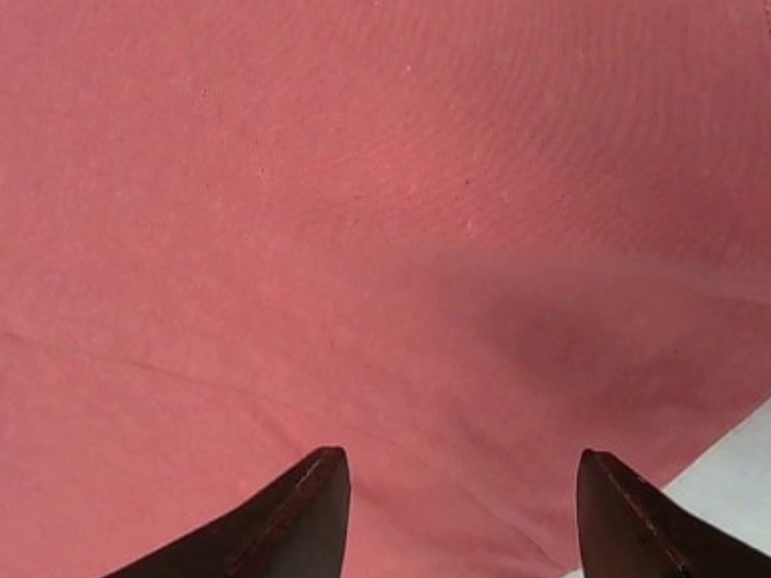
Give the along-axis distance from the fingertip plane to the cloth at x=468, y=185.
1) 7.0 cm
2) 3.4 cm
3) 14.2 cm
1
